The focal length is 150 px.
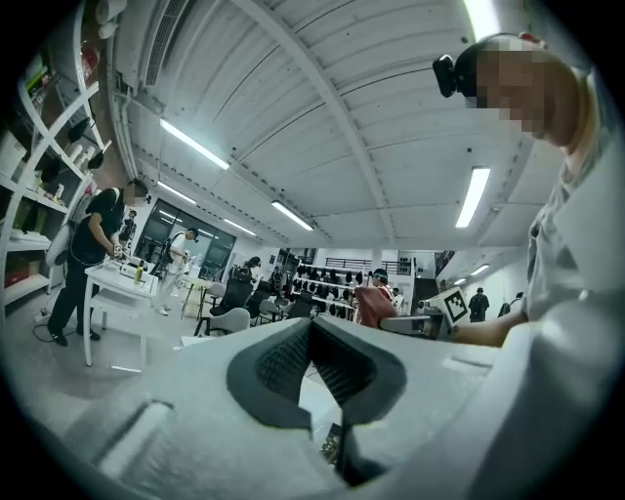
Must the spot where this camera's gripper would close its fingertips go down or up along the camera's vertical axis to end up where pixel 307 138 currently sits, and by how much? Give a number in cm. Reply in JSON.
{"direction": "up", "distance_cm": 147.5}

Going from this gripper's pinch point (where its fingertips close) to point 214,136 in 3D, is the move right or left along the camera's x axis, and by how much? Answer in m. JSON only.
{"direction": "left", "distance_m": 1.544}

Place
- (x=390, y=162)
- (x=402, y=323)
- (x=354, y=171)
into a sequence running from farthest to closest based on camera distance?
(x=354, y=171), (x=390, y=162), (x=402, y=323)

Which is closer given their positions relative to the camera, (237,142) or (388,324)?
(388,324)

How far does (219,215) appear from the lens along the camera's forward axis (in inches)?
165.37

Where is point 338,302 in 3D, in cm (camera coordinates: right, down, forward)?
(63.7, 133.9, 338.6)

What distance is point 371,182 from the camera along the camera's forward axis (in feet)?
6.14

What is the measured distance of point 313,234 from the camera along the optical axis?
429.2 centimetres

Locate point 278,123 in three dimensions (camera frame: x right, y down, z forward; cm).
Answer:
(-41.7, -155.9, 151.4)

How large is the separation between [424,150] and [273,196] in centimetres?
269.8

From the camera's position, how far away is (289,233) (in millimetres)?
4457

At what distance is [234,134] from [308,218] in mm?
2465

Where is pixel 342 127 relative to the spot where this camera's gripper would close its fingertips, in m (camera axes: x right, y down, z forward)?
(0.299, -1.263, 1.123)

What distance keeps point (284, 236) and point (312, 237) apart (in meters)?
0.89

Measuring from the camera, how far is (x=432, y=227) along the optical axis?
273.4cm

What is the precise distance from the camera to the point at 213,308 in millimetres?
2148

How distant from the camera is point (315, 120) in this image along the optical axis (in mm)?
1409

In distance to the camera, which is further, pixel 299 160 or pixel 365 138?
pixel 299 160

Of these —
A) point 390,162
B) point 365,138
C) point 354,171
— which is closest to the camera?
point 365,138

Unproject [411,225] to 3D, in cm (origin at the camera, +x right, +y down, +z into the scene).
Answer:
(222.6, -48.5, 290.5)

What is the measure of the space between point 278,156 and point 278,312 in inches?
106.56

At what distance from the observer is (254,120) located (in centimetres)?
149.2

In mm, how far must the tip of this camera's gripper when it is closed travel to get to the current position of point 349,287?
3465

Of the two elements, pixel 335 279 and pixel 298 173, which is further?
pixel 335 279

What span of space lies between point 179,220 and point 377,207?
564.2cm

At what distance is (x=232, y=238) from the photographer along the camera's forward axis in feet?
14.61

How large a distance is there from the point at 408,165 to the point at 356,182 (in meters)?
0.83
